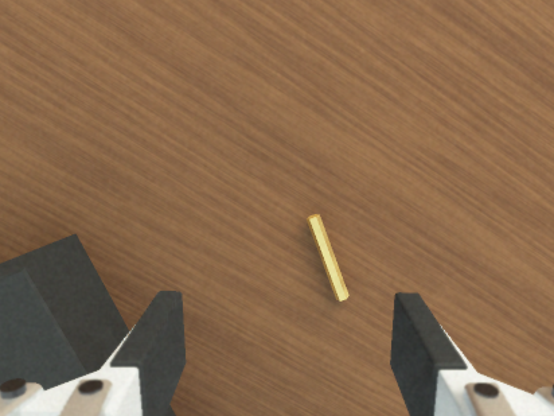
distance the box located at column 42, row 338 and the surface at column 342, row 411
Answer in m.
About 0.126 m.
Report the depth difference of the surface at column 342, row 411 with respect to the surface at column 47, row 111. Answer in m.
About 0.027 m.
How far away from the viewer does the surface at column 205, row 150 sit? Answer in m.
About 0.175 m.
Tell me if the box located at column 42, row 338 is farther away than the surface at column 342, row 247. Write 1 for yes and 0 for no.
0
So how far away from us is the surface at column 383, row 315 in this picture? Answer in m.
About 0.189 m.
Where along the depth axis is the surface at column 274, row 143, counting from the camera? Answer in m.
About 0.173 m.
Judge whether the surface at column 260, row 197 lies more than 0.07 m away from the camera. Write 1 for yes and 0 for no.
1
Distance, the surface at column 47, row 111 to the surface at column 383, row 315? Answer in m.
About 0.153 m.
